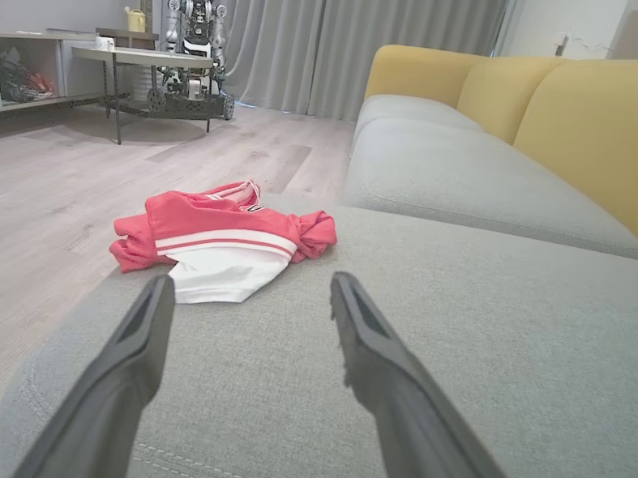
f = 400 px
> In terms of depth, which comes first from the camera: the surface at (254, 233) or the surface at (515, 445)? Tell me briefly.
That's the surface at (515, 445).
> In terms of depth, which comes first from the camera: the surface at (259, 25) or the surface at (65, 105)? Tell me briefly.
That's the surface at (65, 105).
> In terms of depth, which comes first from the camera: the surface at (107, 51) or the surface at (631, 445)? Tell me briefly.
That's the surface at (631, 445).
